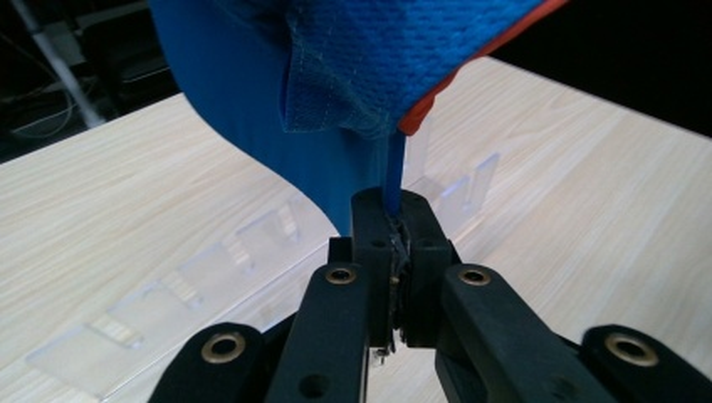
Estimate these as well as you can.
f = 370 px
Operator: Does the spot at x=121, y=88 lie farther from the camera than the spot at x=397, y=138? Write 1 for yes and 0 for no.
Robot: 1
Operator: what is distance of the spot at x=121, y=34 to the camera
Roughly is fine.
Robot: I'd say 989 mm.
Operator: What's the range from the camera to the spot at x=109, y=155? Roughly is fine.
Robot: Roughly 381 mm from the viewpoint.
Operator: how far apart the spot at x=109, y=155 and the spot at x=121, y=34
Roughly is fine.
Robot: Somewhere around 826 mm.
